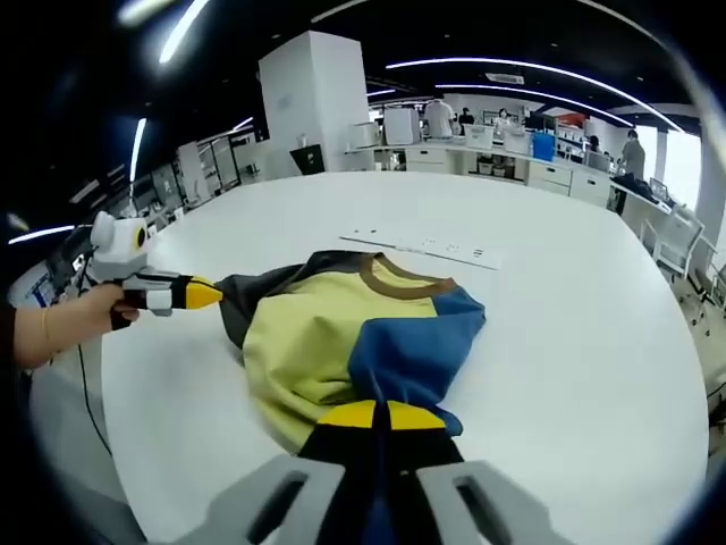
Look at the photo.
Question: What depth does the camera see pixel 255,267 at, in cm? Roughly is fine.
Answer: Roughly 42 centimeters.

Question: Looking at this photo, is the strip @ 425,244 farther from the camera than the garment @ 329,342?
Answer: yes

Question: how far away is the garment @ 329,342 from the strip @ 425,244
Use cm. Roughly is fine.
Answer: About 28 centimeters apart.

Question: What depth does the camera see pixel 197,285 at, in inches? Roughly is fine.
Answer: Looks like 9 inches.

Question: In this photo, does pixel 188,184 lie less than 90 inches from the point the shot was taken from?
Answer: no

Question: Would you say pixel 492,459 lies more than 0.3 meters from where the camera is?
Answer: no

